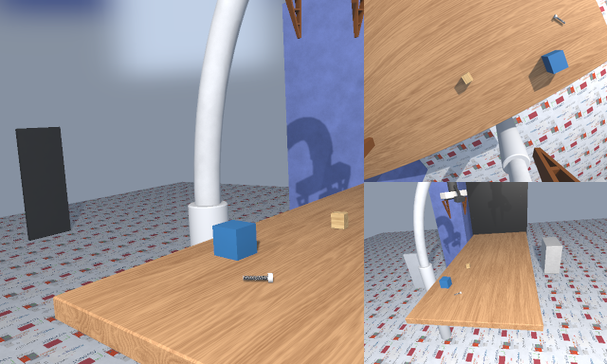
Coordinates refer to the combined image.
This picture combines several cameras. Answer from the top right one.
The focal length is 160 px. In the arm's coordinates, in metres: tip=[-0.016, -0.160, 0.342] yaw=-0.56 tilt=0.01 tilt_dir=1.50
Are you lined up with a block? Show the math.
Block: pixel (467, 78)
Spot straight below the gripper: (475, 75)
Offset right in the picture ≈ -0.017 m
Offset up in the picture ≈ -0.003 m
Picture right, in the arm's axes = (cos(yaw), sin(yaw)) = (cos(-0.56), sin(-0.56)) = (0.847, -0.531)
Picture up, in the arm's axes = (-sin(yaw), cos(yaw)) = (0.531, 0.847)
Move = offset right × picture right + offset up × picture up = -0.017 × (0.847, -0.531) + (-0.003) × (0.531, 0.847) = (-0.016, 0.006) m
Goal = tip + move = (-0.016, -0.160) + (-0.016, 0.006) = (-0.032, -0.154) m
Length of the move = √((-0.016)² + 0.006²) = 0.017 m
Lined up (within 0.02 m)? 0.017 < 0.02, so yes
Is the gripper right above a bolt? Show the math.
Bolt: pixel (558, 18)
Spot straight below the gripper: (475, 75)
Offset right in the picture ≈ 0.216 m
Offset up in the picture ≈ 0.162 m
Picture right, in the arm's axes = (cos(yaw), sin(yaw)) = (cos(-0.56), sin(-0.56)) = (0.847, -0.531)
Picture up, in the arm's axes = (-sin(yaw), cos(yaw)) = (0.531, 0.847)
Move = offset right × picture right + offset up × picture up = 0.216 × (0.847, -0.531) + 0.162 × (0.531, 0.847) = (0.269, 0.023) m
Goal = tip + move = (-0.016, -0.160) + (0.269, 0.023) = (0.253, -0.137) m
Length of the move = √(0.269² + 0.023²) = 0.270 m
Lined up (within 0.02 m)? 0.270 ≥ 0.02, so no
